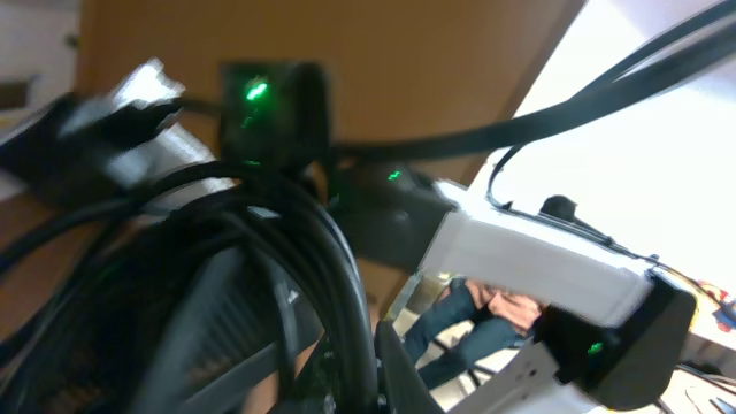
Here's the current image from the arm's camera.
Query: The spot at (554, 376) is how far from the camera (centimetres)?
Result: 32.7 centimetres
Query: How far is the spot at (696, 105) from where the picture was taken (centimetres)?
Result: 222.7 centimetres
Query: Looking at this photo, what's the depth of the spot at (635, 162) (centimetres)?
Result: 238.6 centimetres
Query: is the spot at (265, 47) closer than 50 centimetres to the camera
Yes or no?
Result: no
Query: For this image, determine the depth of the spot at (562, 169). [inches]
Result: 95.6 inches
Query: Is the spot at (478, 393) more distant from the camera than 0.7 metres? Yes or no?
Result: no
